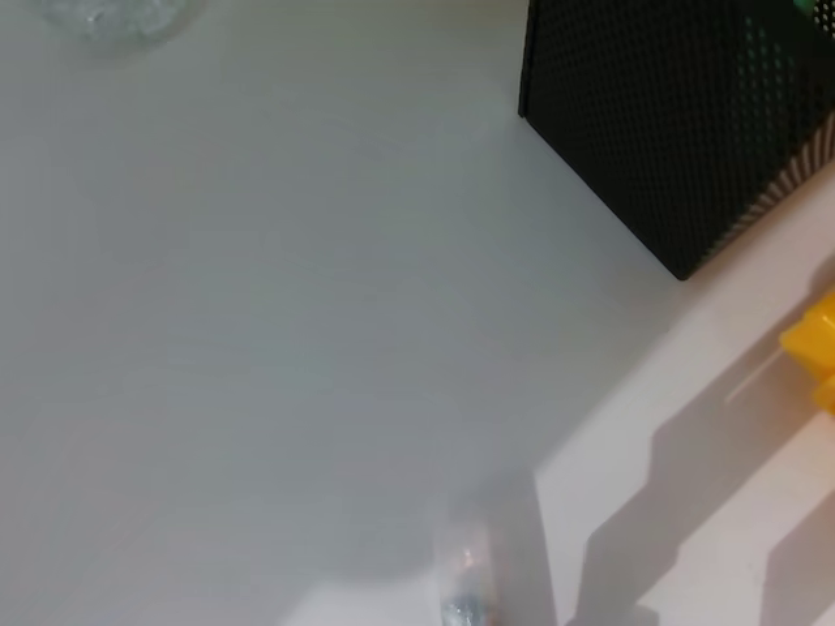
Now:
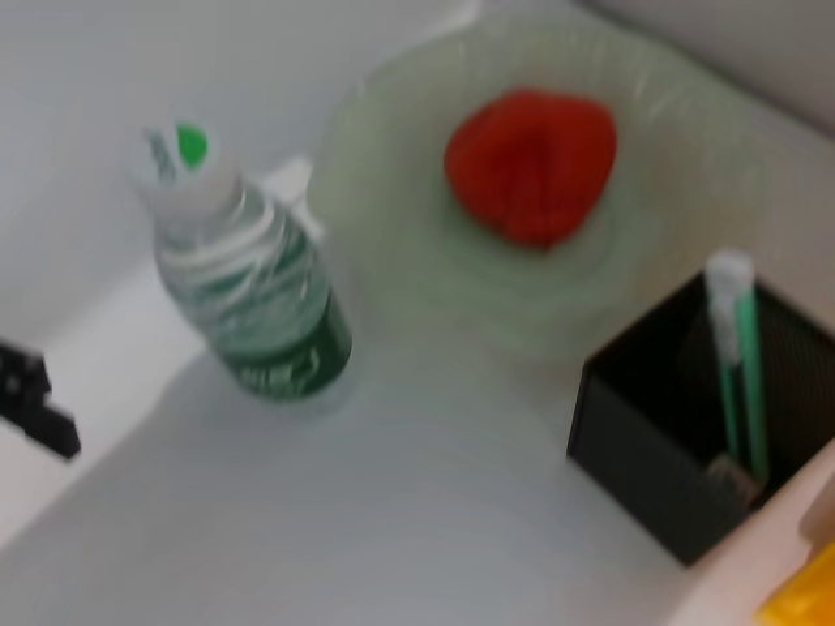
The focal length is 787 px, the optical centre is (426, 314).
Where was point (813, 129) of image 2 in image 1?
out of view
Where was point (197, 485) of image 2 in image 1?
out of view
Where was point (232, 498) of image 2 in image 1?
[8, 150]
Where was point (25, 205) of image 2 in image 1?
out of view
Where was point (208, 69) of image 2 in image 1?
out of view
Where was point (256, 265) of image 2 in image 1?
out of view
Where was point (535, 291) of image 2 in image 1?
out of view
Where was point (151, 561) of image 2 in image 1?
out of view
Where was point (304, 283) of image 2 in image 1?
out of view
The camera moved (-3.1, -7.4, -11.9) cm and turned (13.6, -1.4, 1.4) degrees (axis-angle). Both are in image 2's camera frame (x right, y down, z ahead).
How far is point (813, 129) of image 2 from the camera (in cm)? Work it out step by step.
Match in image 1: out of view, so can't triangulate
Depth ≈ 45.0 cm
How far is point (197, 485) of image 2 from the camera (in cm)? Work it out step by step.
Match in image 1: out of view, so can't triangulate
Depth ≈ 37.1 cm
